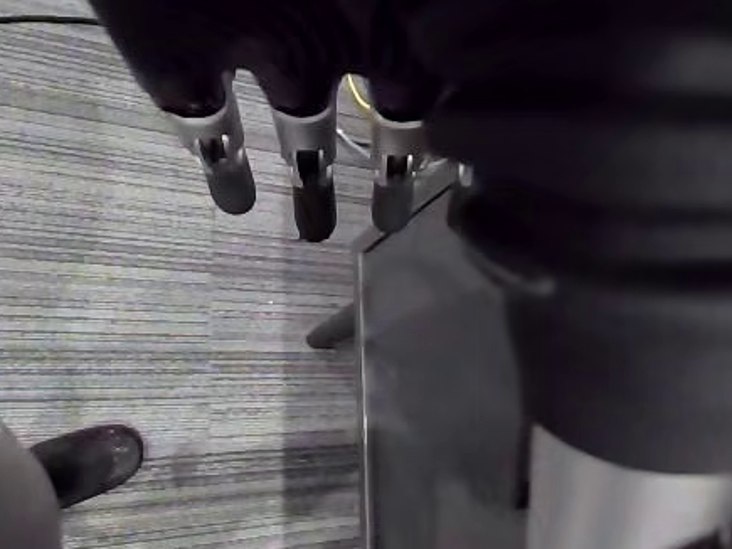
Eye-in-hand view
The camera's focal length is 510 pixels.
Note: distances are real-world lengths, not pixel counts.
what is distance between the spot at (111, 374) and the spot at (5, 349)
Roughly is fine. 10 cm.
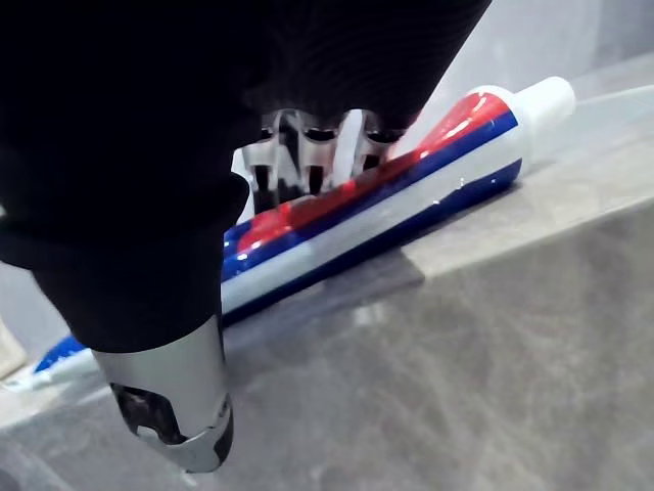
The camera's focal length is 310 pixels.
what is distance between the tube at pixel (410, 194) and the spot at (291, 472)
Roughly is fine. 12 cm.
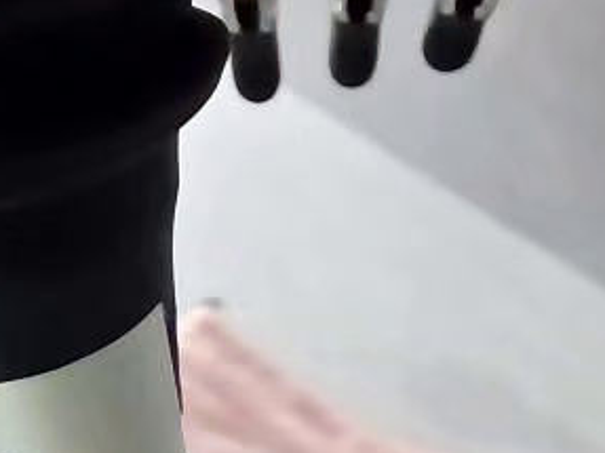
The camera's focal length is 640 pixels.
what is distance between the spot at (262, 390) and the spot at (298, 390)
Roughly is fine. 4 cm.
